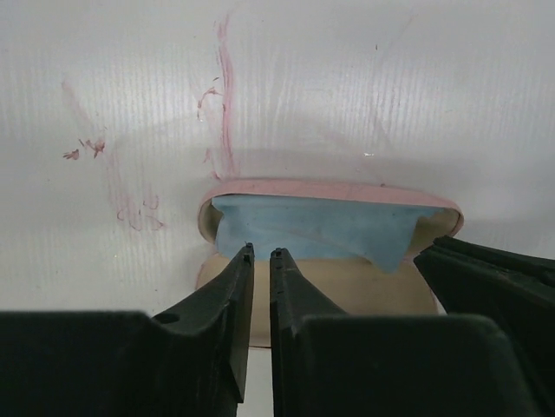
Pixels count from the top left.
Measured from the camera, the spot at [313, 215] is 20.9 centimeters away.
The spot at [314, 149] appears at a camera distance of 22.3 centimeters.
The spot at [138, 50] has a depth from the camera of 19.6 centimeters.
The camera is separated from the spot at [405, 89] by 22.1 centimeters.
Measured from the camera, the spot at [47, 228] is 21.3 centimeters away.
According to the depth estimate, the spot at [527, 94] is 23.2 centimeters from the camera.
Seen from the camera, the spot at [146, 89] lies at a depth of 20.1 centimeters.
